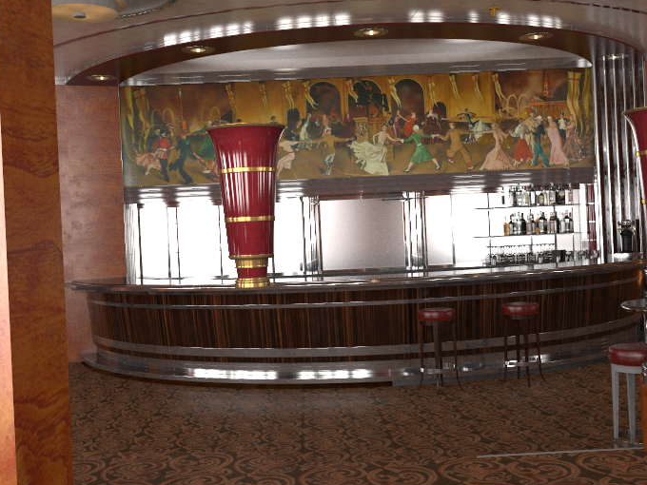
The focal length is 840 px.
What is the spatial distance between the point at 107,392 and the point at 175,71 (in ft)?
14.8

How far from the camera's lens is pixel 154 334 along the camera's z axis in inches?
359

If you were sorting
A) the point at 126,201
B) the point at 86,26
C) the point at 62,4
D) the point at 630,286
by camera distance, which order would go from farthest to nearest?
the point at 126,201
the point at 630,286
the point at 86,26
the point at 62,4

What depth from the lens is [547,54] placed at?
36.5 feet

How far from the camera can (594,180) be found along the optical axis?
1120 centimetres

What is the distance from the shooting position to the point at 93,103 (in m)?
10.9

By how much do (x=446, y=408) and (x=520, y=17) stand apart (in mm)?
4092

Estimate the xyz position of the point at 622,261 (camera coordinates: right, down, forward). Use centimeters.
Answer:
(326, 21, 919)

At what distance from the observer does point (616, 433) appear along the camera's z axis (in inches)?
196

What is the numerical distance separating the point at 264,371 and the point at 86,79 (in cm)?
450

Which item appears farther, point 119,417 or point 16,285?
point 119,417

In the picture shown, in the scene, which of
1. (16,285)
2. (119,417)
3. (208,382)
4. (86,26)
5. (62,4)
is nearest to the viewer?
(16,285)

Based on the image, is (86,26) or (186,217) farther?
(186,217)

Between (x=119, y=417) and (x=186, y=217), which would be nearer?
(x=119, y=417)

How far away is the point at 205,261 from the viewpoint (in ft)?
37.2

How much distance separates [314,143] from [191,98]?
1.72 metres

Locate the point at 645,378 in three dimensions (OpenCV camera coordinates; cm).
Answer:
(153, 64, 401)

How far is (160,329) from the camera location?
9052mm

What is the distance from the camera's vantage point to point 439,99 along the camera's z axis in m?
11.2

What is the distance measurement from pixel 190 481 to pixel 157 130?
7.82 metres

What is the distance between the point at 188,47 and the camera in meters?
8.93

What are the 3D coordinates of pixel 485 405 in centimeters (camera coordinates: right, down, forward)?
(136, 137, 708)

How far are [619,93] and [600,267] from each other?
133 inches
